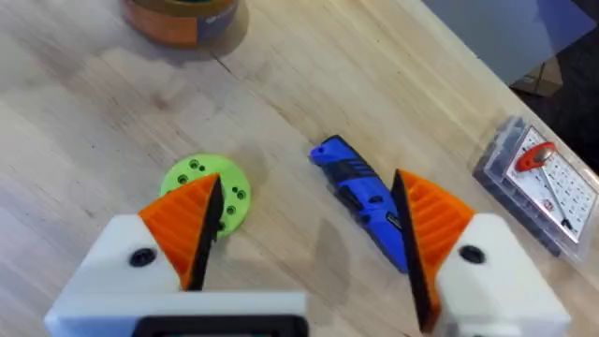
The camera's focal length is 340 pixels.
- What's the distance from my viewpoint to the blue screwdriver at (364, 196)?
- 0.386 m
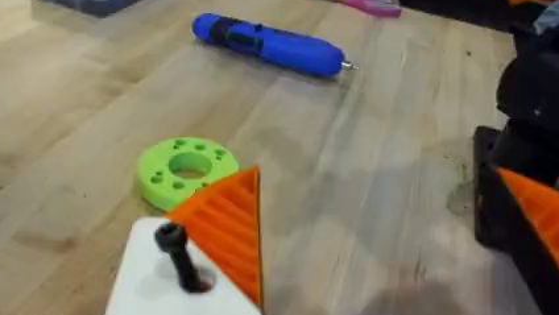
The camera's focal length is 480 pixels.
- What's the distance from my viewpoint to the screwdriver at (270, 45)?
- 0.610 m
